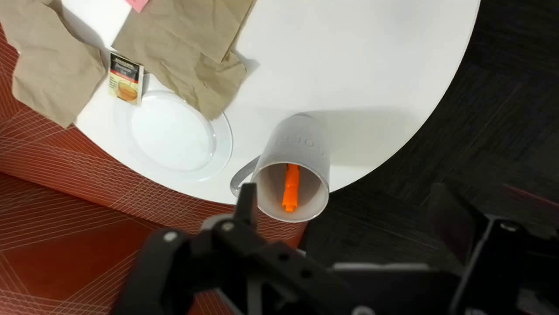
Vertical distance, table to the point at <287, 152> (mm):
106
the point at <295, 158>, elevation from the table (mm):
115
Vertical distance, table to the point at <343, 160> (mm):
0
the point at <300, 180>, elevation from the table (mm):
74
